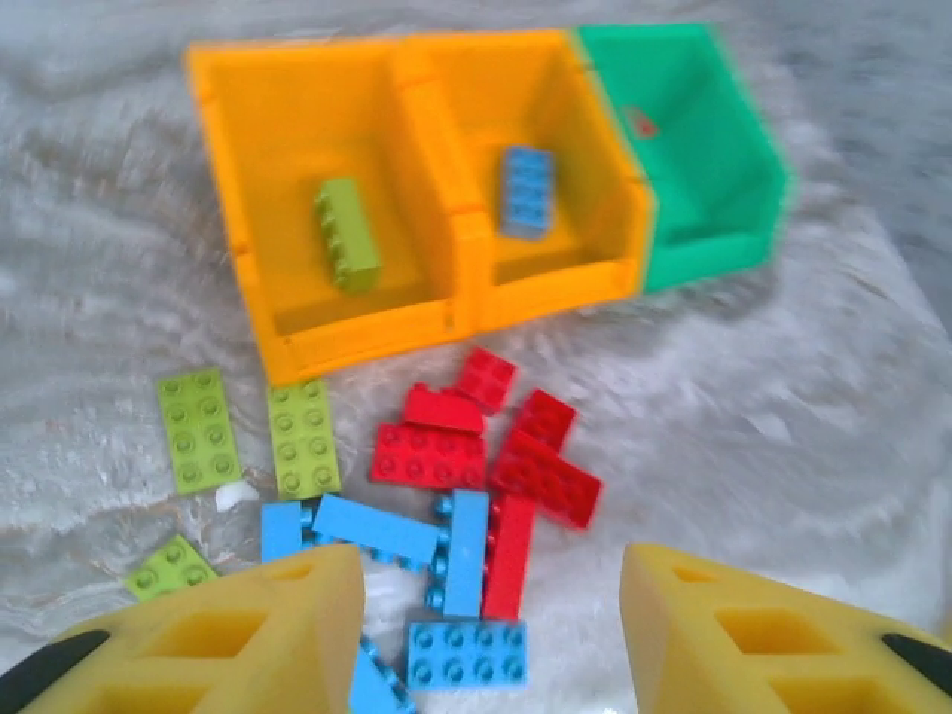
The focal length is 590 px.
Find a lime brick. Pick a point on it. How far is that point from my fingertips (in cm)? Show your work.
Where the fingertips would meet: at (491, 577), depth ≈ 9.3 cm
Lime brick: at (345, 232), depth ≈ 34.5 cm
Ahead = object depth - fingertip depth = 34.5 - 9.3 = 25.2 cm
Right of the fingertips ≈ -8.3 cm
Down from the fingertips ≈ -10.9 cm
Straight-line distance = √(ahead² + right² + down²) = √(25.2² + (-8.3)² + (-10.9)²) = 28.7 cm
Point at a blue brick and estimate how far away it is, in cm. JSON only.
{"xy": [524, 191], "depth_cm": 40.3}
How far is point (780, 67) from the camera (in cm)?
57.4
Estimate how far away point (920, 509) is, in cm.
43.9
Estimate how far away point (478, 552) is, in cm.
30.8
